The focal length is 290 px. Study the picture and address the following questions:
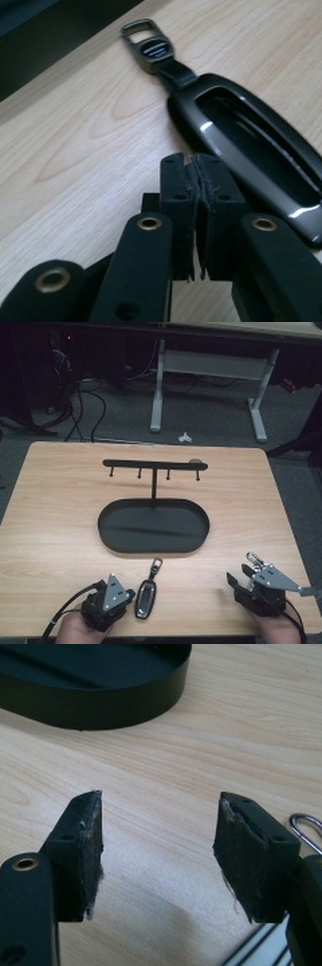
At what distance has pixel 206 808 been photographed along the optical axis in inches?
6.45

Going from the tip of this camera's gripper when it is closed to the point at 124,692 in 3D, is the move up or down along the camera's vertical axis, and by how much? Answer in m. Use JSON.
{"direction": "up", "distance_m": 0.077}

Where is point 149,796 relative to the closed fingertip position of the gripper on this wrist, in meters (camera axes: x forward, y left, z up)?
(0.052, 0.006, 0.011)

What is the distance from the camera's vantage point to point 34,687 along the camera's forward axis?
0.176 meters

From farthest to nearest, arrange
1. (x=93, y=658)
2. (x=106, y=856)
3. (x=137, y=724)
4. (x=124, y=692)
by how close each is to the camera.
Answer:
(x=93, y=658)
(x=137, y=724)
(x=124, y=692)
(x=106, y=856)

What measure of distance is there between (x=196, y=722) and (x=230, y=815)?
13.7 cm

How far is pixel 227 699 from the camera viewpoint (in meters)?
0.239

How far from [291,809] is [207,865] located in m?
0.065

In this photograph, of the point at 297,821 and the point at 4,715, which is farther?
the point at 4,715

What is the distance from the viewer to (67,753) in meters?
0.180

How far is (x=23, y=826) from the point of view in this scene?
0.469 ft

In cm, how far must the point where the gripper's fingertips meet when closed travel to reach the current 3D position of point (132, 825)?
4.1

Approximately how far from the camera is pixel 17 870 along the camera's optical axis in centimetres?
6.3

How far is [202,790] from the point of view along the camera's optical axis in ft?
0.564

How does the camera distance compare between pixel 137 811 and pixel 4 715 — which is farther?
pixel 4 715

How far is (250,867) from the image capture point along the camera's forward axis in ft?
0.266

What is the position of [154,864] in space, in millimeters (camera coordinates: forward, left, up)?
(138, 3, -28)

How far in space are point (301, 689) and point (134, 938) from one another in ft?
0.821

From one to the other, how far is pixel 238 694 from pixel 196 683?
0.036m

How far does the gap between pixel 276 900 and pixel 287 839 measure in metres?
0.016

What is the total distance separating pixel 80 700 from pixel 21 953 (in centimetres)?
16.2

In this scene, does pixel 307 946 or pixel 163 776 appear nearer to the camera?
pixel 307 946

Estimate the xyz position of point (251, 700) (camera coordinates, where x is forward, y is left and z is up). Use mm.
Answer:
(242, -73, 84)

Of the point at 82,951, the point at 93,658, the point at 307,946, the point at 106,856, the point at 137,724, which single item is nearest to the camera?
the point at 307,946

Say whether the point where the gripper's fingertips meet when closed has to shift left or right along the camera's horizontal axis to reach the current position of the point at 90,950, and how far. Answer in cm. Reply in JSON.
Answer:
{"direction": "left", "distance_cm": 2.7}

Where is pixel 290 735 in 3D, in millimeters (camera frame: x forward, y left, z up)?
(216, -92, 49)

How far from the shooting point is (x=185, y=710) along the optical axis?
0.223 m
